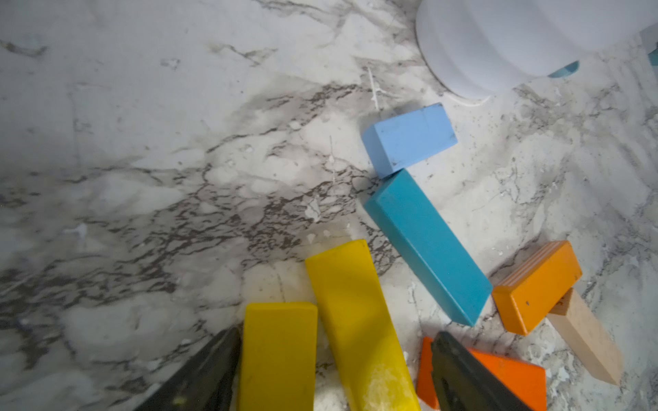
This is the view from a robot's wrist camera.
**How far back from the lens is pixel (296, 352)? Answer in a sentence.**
It's about 10 centimeters away.

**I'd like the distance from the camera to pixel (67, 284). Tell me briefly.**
Depth: 8 centimeters.

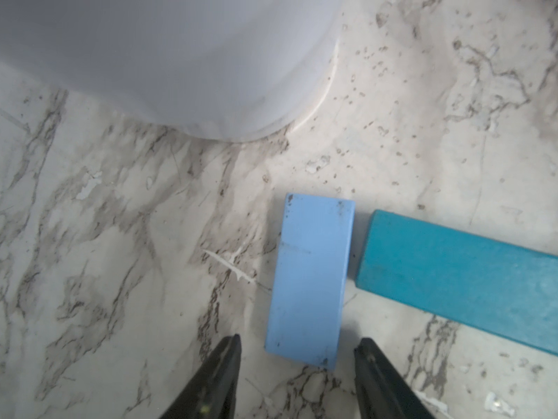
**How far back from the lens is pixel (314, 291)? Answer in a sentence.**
It's about 9 centimeters away.

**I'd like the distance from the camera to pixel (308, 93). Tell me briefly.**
Depth: 11 centimeters.

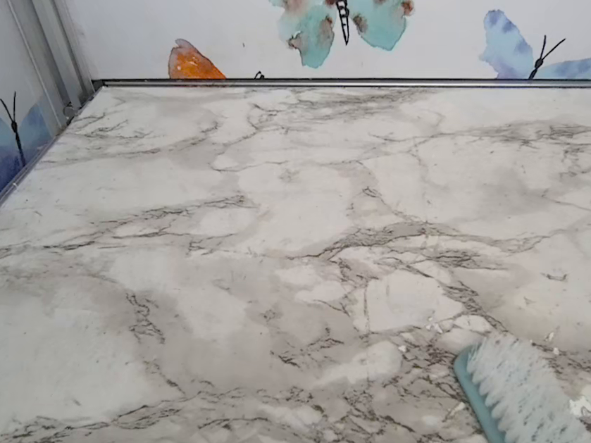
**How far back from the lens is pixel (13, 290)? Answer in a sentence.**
It's about 28 centimeters away.

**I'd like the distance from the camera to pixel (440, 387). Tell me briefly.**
Depth: 21 centimeters.

